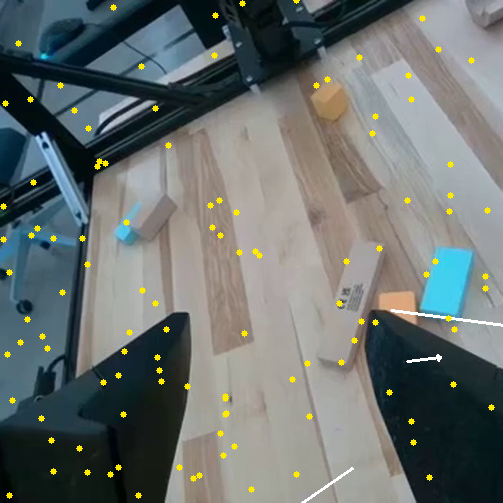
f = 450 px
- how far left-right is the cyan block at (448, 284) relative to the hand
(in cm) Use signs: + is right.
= 16.4
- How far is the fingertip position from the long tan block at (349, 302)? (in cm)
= 31.5
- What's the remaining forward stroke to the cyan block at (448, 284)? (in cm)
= 24.6
